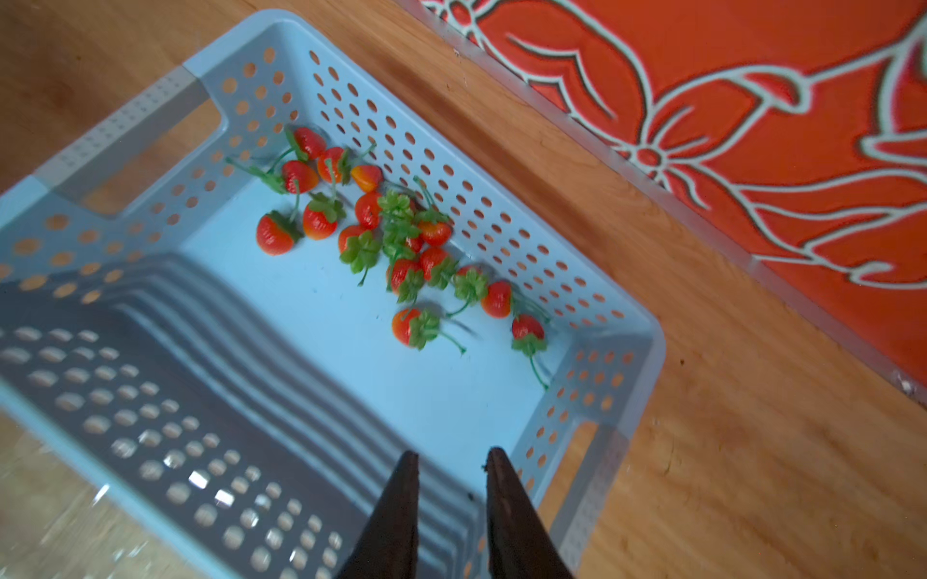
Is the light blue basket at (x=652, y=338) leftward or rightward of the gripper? Right, no doubt.
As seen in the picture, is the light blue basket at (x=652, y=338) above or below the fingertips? The light blue basket at (x=652, y=338) appears above the fingertips in the picture.
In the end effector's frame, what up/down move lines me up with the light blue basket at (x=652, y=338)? Move 3 cm down.
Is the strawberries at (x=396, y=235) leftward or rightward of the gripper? Left, no doubt.
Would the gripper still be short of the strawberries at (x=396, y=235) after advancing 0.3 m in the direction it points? no
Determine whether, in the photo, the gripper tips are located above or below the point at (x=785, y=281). The gripper tips appear below the point at (x=785, y=281) in the photo.
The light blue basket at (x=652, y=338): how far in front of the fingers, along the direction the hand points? I'd say 10 cm.
